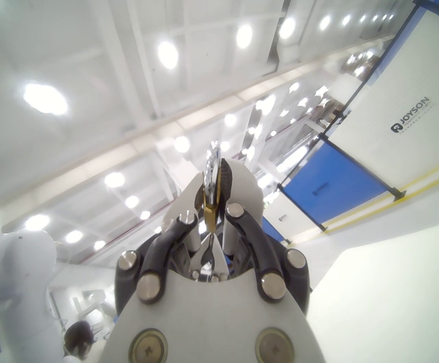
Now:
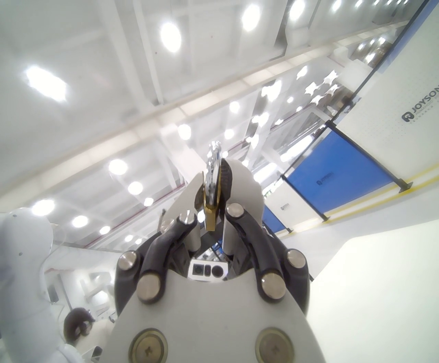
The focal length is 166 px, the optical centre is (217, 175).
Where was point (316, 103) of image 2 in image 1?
[309, 115]
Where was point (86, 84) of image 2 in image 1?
[85, 100]
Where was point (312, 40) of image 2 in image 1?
[302, 56]
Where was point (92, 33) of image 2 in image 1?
[92, 51]
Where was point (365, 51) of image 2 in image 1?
[354, 65]
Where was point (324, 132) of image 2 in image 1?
[318, 143]
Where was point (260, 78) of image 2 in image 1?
[254, 93]
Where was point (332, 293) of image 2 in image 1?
[331, 305]
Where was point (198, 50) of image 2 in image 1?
[194, 67]
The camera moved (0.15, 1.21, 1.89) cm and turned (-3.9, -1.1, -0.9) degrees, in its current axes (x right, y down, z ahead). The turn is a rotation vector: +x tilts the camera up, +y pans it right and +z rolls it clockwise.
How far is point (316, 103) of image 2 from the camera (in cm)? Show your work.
Same point in image 1: (309, 115)
Lens distortion: small
Without the rotation = (309, 115) rotated by (3.9, 1.1, 0.9) degrees = (317, 103)
Shift in x = 317 − 316 = 1 px, too small to triangulate
Depth by eye ≈ 548.8 cm
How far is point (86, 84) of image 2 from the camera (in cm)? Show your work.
Same point in image 1: (85, 100)
Lens distortion: too large to triangulate
Depth by eye ≈ 233.1 cm
